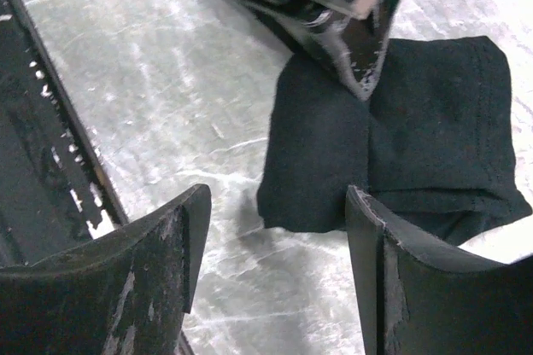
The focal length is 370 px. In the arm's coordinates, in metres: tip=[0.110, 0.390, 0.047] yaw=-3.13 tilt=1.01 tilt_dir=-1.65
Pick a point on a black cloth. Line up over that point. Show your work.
Black cloth: at (415, 145)
Spot straight below the gripper: (277, 195)
Error right in the picture ≈ 0.068 m
Error up in the picture ≈ 0.024 m
Picture right, in the arm's axes = (cos(yaw), sin(yaw)) = (cos(-3.13), sin(-3.13)) = (-1.000, -0.012)
Picture up, in the arm's axes = (-sin(yaw), cos(yaw)) = (0.012, -1.000)
Move = error right * picture right + error up * picture up = 0.068 * (-1.000, -0.012) + 0.024 * (0.012, -1.000) = (-0.068, -0.025) m
New position = tip + move = (0.110, 0.390) + (-0.068, -0.025) = (0.042, 0.365) m
Length of the move = sqrt((-0.068)^2 + (-0.025)^2) = 0.072 m
Already lined up (within 0.02 m)? 0.072 >= 0.02, so no
